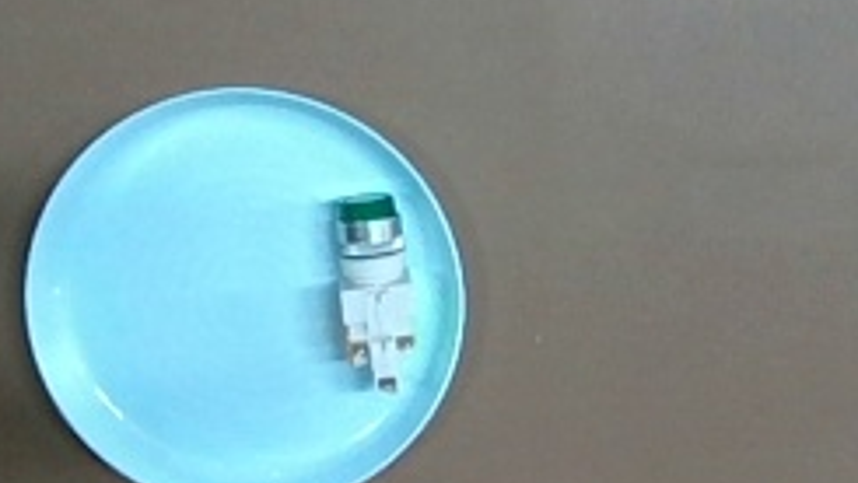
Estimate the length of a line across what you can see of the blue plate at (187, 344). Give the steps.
Actual span ≈ 18.4 cm
Edges: (26, 299), (464, 299)
Span in pixels = 464 - 26 = 438 px
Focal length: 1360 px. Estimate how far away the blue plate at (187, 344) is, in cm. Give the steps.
Distance from the camera = focal length * actual span / span in pixels = 1360 * 18.4 / 438 = 57.1 cm
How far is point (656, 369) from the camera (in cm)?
59.5
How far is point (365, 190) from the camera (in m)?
0.571
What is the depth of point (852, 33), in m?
0.568
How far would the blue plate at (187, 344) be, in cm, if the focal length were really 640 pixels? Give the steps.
Distance from the camera = focal length * actual span / span in pixels = 640 * 18.4 / 438 = 26.9 cm
